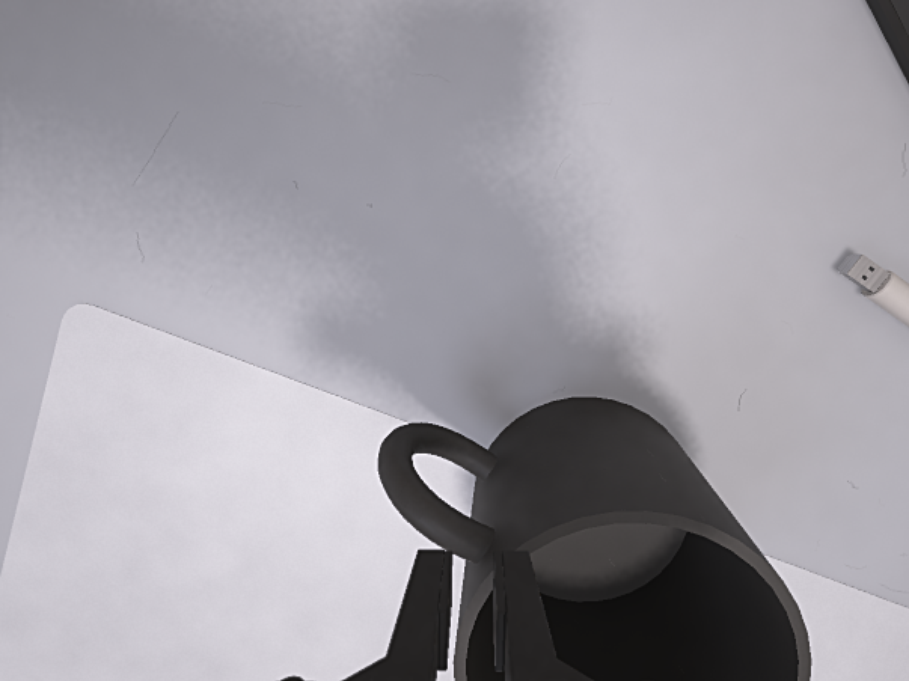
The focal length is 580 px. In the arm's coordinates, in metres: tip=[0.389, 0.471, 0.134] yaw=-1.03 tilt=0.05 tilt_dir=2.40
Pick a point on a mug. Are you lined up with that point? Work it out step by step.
Mug: pixel (611, 573)
Spot straight below the gripper: (487, 426)
Offset right in the image ≈ 0.050 m
Offset up in the image ≈ -0.057 m
Image right, in the arm's axes = (cos(yaw), sin(yaw)) = (cos(-1.03), sin(-1.03)) = (0.515, -0.857)
Image up, in the arm's axes = (-sin(yaw), cos(yaw)) = (0.857, 0.515)
Move = offset right × image right + offset up × image up = 0.050 × (0.515, -0.857) + (-0.057) × (0.857, 0.515) = (-0.023, -0.072) m
Target = tip + move = (0.389, 0.471) + (-0.023, -0.072) = (0.366, 0.399) m
Length of the move = √((-0.023)² + (-0.072)²) = 0.076 m
Lined up (within 0.02 m)? 0.076 ≥ 0.02, so no
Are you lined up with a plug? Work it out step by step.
Plug: pixel (903, 302)
Spot straight below the gripper: (487, 426)
Offset right in the image ≈ 0.139 m
Offset up in the image ≈ 0.053 m
Image right, in the arm's axes = (cos(yaw), sin(yaw)) = (cos(-1.03), sin(-1.03)) = (0.515, -0.857)
Image up, in the arm's axes = (-sin(yaw), cos(yaw)) = (0.857, 0.515)
Move = offset right × image right + offset up × image up = 0.139 × (0.515, -0.857) + 0.053 × (0.857, 0.515) = (0.117, -0.092) m
Target = tip + move = (0.389, 0.471) + (0.117, -0.092) = (0.506, 0.379) m
Length of the move = √(0.117² + (-0.092)²) = 0.149 m
Lined up (within 0.02 m)? 0.149 ≥ 0.02, so no
